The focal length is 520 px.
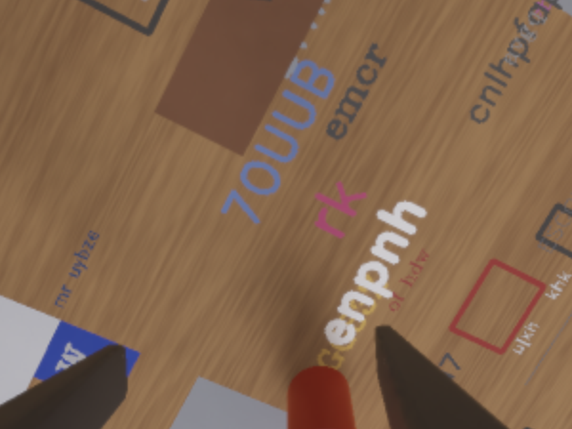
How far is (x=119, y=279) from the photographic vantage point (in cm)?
15.3

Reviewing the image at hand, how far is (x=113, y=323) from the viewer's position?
0.516 ft

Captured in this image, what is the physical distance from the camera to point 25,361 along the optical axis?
16.1 centimetres

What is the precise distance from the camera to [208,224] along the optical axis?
147mm

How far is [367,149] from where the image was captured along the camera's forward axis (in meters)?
0.14

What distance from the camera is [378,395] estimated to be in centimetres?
16.5

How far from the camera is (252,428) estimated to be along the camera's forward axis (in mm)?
169

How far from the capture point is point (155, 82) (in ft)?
0.44

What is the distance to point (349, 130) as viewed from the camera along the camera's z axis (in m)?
0.14
